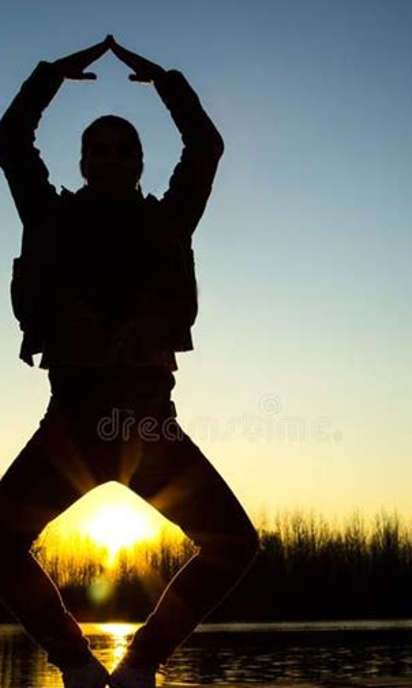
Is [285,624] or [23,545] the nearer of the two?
[23,545]

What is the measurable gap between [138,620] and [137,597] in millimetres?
2412

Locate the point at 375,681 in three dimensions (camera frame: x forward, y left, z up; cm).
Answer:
(410, -76, -152)

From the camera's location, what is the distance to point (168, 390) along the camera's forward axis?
2.86 meters

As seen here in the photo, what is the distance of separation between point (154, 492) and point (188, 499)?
105 mm

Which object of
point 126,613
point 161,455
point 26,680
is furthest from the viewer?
point 126,613

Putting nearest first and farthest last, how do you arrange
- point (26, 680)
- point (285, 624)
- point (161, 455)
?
point (161, 455), point (26, 680), point (285, 624)

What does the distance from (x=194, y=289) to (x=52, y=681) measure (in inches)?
740

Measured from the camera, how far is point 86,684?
2.85 meters

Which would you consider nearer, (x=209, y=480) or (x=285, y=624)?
(x=209, y=480)

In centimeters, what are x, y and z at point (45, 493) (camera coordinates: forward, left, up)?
(277, 48, -44)

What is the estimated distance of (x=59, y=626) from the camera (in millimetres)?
2811

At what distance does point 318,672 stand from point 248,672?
5.43 feet

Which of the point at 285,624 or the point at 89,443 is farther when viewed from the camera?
the point at 285,624

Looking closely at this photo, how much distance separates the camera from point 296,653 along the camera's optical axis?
30.0m

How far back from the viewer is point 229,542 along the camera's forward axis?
2793 mm

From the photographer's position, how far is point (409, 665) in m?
22.8

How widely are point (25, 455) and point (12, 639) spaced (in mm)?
46667

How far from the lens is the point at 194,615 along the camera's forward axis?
2.85 metres

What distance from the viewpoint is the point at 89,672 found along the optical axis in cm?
287

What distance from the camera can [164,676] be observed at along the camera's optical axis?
1973cm

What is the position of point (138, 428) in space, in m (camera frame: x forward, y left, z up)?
(2.78, 0.20, -0.25)

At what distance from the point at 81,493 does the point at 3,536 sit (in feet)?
0.85
